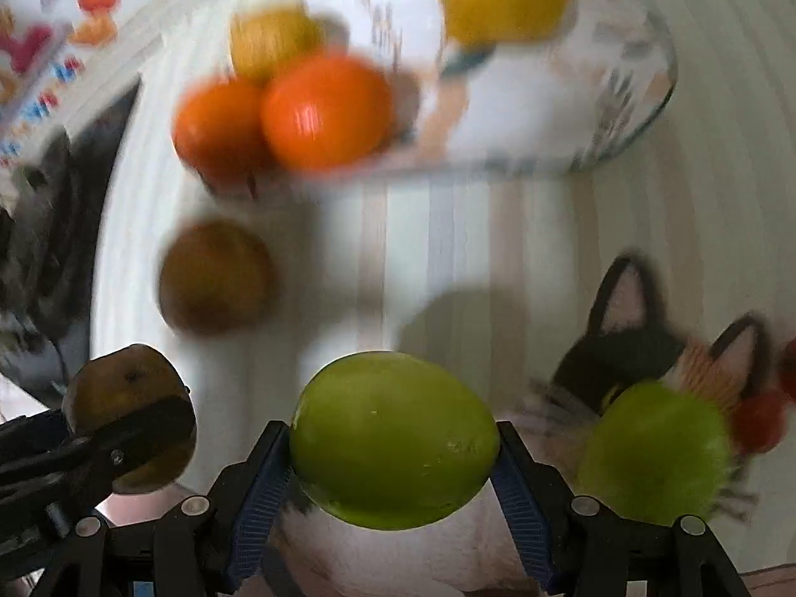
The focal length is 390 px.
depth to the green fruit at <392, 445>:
9 cm.
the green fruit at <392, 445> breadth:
6 cm.
